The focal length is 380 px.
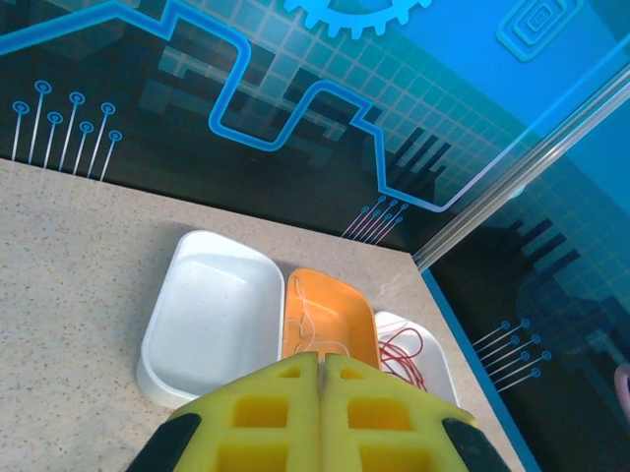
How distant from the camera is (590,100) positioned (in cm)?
75.8

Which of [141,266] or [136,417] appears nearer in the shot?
[136,417]

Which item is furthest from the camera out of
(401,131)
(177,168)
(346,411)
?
(401,131)

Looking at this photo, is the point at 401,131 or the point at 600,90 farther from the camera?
the point at 600,90

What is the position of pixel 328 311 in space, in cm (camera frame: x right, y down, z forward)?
(2.3, 13.2, 66.9)

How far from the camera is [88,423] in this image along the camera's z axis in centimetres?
37.8

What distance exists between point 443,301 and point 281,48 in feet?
2.35

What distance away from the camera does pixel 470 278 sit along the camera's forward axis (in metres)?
0.94

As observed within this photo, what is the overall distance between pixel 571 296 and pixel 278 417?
857mm

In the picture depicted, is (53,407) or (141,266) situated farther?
(141,266)

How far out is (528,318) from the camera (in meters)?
0.81

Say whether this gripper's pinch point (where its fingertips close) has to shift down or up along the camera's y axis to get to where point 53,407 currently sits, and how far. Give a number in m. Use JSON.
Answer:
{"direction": "down", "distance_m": 0.134}

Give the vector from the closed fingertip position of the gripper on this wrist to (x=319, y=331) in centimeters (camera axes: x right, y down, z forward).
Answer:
(0.6, 12.5, 53.8)

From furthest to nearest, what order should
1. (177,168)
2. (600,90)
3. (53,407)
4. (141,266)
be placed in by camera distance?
(600,90) > (177,168) > (141,266) > (53,407)

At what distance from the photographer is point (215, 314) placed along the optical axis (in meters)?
0.54

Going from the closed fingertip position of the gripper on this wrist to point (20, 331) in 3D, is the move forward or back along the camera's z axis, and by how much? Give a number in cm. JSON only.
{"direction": "forward", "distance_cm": 30.3}

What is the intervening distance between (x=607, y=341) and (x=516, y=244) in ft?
0.83

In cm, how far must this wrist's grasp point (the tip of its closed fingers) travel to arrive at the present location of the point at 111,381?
41.1

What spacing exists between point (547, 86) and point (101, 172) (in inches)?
31.21

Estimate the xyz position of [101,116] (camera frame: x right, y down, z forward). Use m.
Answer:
(-0.292, -0.163, 0.521)

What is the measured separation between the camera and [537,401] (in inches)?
30.09

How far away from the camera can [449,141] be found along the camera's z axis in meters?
0.75

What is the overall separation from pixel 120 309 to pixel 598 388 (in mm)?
812

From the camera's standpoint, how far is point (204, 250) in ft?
1.87

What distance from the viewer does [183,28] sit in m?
0.47

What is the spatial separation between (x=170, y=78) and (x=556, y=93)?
2.279 feet

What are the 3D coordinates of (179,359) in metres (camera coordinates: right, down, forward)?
(-0.167, 0.153, 0.471)
